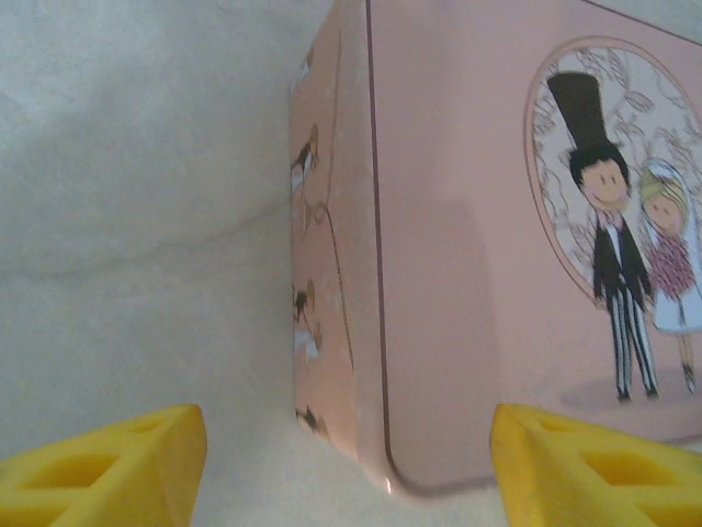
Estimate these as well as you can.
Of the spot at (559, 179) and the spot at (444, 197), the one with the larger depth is the spot at (559, 179).
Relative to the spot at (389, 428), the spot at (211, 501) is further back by 5.6 cm.
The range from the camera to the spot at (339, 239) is 14.3 cm.
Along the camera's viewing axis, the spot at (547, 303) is 14.1 cm out.
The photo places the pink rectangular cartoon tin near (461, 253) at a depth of 13.1 cm.
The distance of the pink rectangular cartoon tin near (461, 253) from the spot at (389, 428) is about 5.5 cm.
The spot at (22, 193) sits 16.0 cm from the camera.
